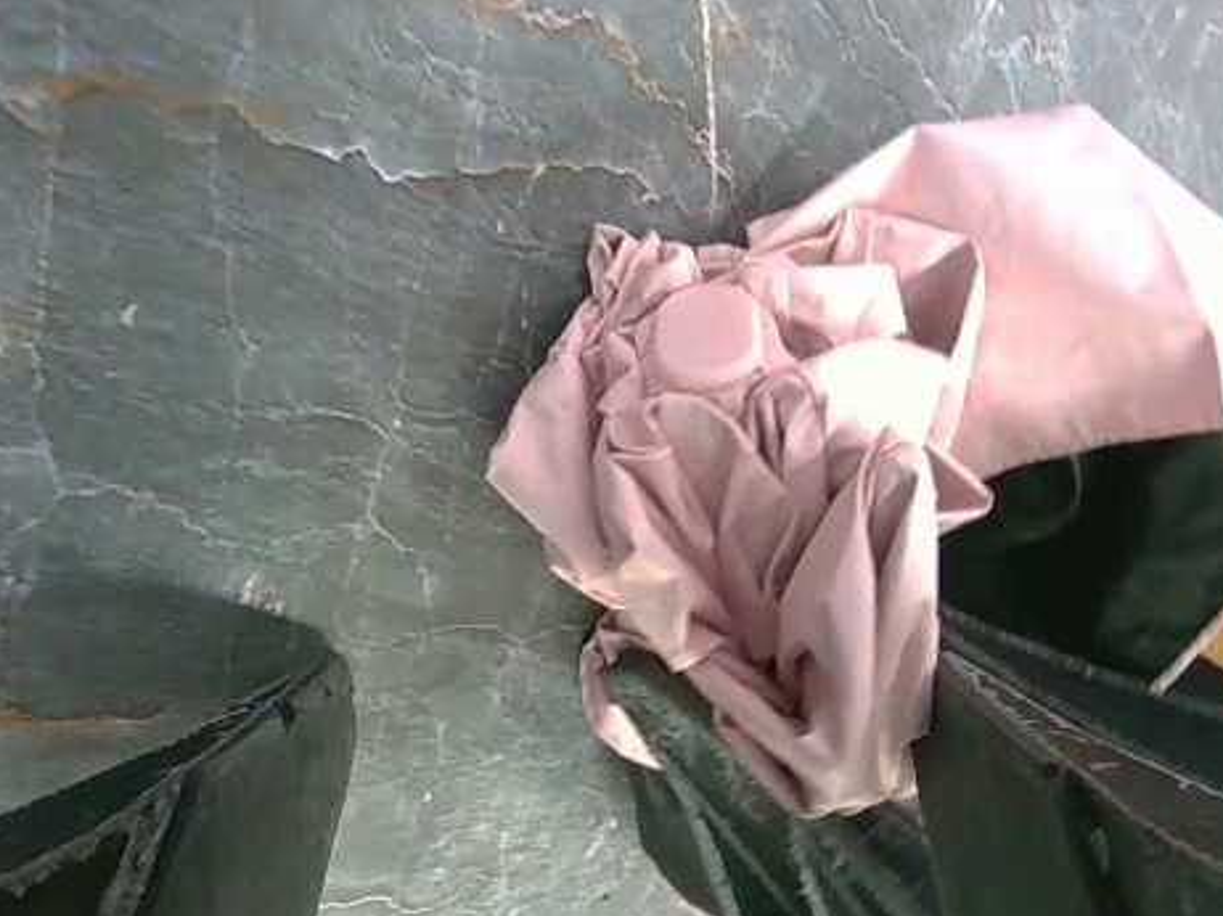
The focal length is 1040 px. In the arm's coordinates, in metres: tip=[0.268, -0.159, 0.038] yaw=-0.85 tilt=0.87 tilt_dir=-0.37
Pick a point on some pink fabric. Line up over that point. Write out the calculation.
Pink fabric: pixel (745, 443)
Spot straight below the gripper: (483, 607)
Error right in the image ≈ 0.017 m
Error up in the image ≈ 0.034 m
Image right, in the arm's axes = (cos(yaw), sin(yaw)) = (cos(-0.85), sin(-0.85)) = (0.660, -0.751)
Image up, in the arm's axes = (-sin(yaw), cos(yaw)) = (0.751, 0.660)
Move = error right * image right + error up * image up = 0.017 * (0.660, -0.751) + 0.034 * (0.751, 0.660) = (0.037, 0.010) m
New position = tip + move = (0.268, -0.159) + (0.037, 0.010) = (0.305, -0.149) m
Length of the move = sqrt(0.037^2 + 0.010^2) = 0.038 m
Lined up before moving (within 0.02 m)? 0.038 >= 0.02, so no
